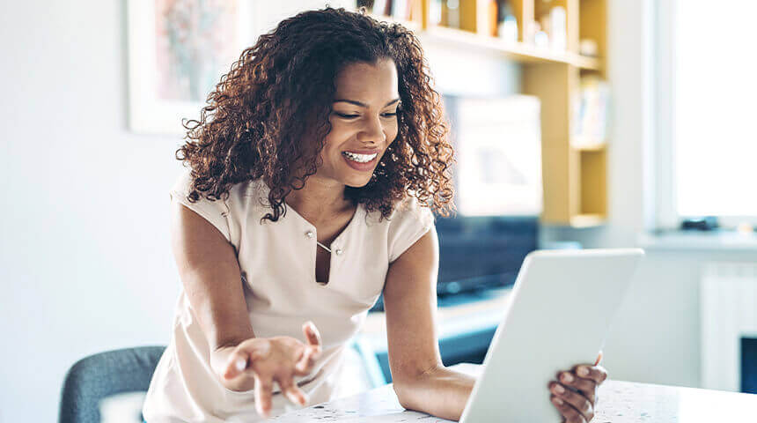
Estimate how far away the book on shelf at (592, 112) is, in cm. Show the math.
Edges: (592, 75), (587, 150)
Actual span: about 39.0 cm
Span in the image = sqrt((592 - 587)^2 + (150 - 75)^2) = 75 px
Focal length: about 740 px
Distance = focal length * actual span / span in the image = 740 * 39.0 / 75 = 384.8 cm
